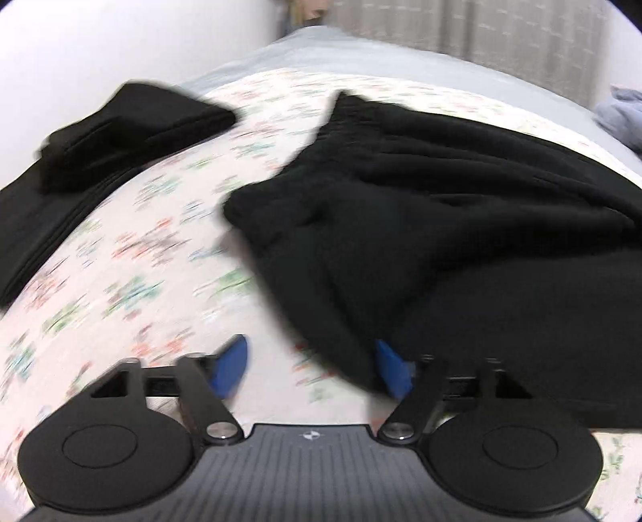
1. Find a folded black garment. Give the pixel, then the depth in centimetres.
(133,124), 23.1cm
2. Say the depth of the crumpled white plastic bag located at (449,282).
This image doesn't seem to have a crumpled white plastic bag in it.
3. Give a pixel on any sheet, and its distance along the optical axis in centimetres.
(120,281), 17.1cm
